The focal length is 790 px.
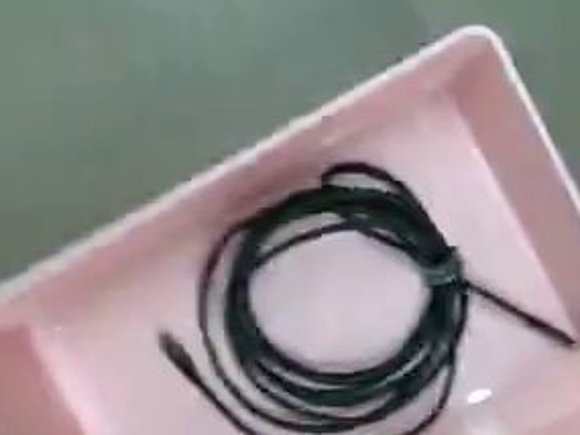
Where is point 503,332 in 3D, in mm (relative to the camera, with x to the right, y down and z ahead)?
(133, 72, 494)

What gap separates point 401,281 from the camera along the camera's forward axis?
495 mm

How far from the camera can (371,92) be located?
0.406 meters

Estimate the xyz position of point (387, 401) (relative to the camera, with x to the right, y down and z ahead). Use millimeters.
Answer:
(61, 115, 486)

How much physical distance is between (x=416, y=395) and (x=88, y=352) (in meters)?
0.210

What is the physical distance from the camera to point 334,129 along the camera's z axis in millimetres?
439

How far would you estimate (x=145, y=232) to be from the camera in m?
0.416

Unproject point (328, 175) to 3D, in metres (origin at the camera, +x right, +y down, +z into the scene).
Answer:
(0.023, -0.025, 0.491)

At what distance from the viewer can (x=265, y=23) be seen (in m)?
0.492

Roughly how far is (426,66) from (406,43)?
0.083 meters

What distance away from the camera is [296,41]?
49.2 cm

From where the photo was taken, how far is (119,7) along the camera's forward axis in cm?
49.3

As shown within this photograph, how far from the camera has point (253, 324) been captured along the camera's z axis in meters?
0.483

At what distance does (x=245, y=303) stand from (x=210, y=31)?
0.168 meters

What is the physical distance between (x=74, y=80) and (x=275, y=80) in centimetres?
12.5

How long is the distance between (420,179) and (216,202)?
0.132 m

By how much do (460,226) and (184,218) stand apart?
174mm

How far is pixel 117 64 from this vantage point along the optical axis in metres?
0.494
